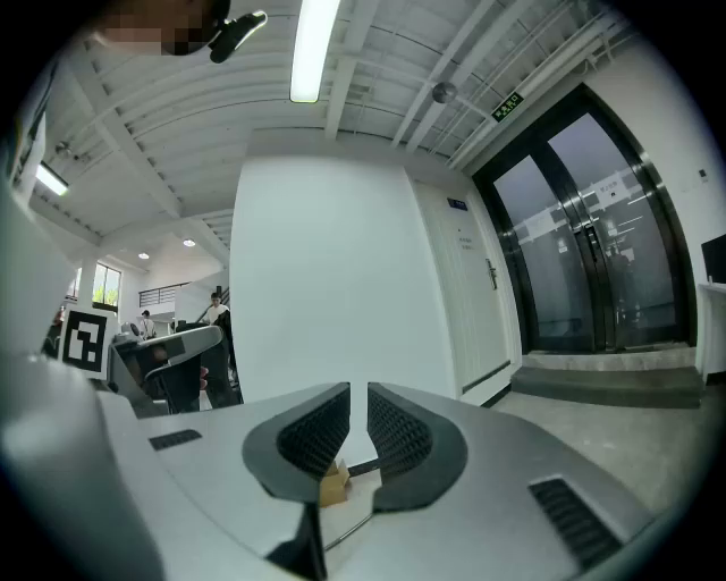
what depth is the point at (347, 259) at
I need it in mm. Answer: 1101 millimeters.
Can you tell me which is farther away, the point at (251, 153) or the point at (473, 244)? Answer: The point at (473, 244).
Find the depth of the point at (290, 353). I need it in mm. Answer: 892 millimeters.
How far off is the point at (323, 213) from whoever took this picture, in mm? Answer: 1110 millimeters.
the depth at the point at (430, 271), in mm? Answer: 1298 millimeters.
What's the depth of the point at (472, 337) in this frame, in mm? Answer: 1384 millimeters.
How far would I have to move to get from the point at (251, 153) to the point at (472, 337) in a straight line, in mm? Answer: 2482 millimeters.
